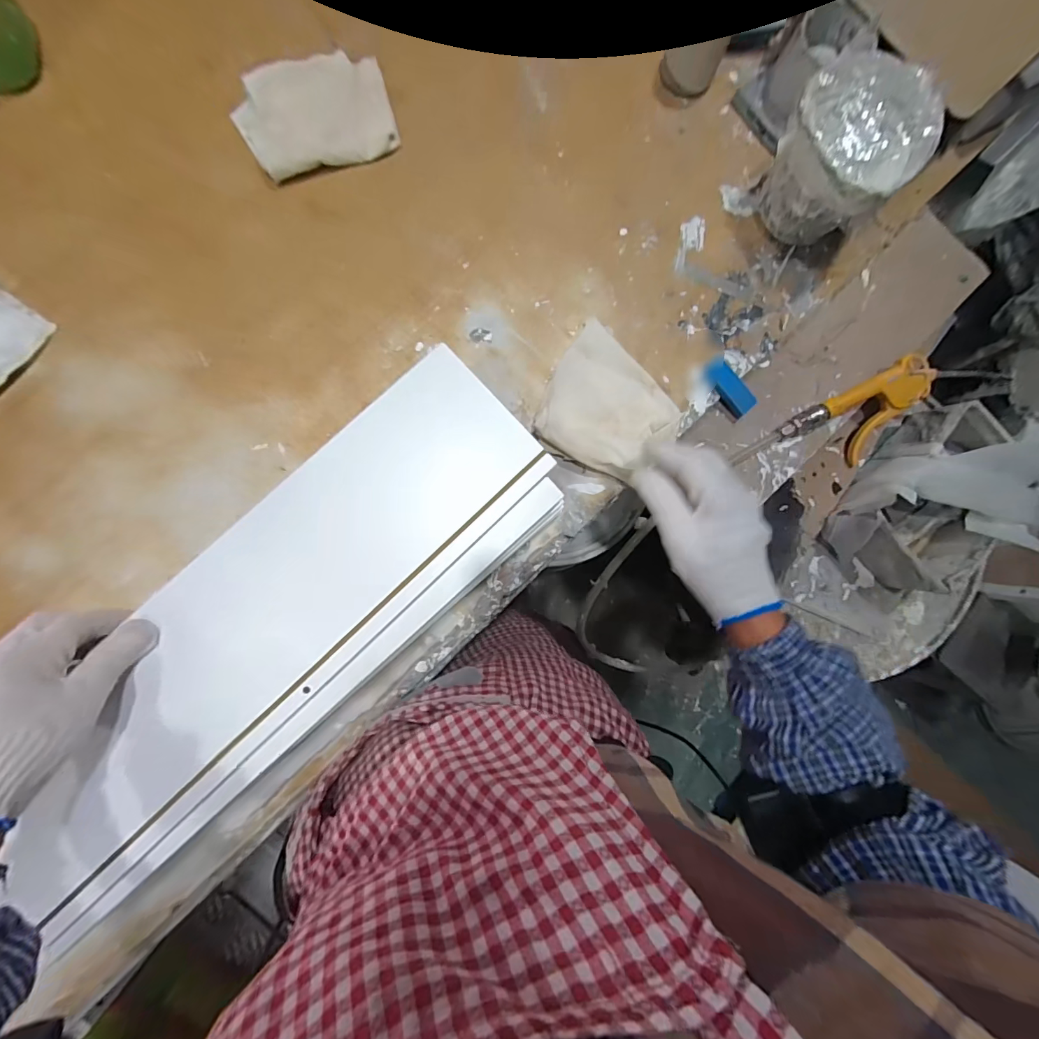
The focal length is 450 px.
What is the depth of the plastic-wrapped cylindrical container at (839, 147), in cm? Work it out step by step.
Endpoints: (890, 54), (800, 246)
Physical span ≈ 22.6 cm
Span in the image = √((890 - 800)² + (246 - 54)²) = 212 px
Depth = focal length × physical span / span in the image = 450 × 22.6 / 212 = 48.0 cm
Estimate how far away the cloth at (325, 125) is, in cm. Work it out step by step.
Endpoints: (237, 129), (387, 94)
Physical span ≈ 16.5 cm
Span in the image = √((387 - 237)² + (129 - 94)²) = 154 px
Depth = focal length × physical span / span in the image = 450 × 16.5 / 154 = 48.2 cm
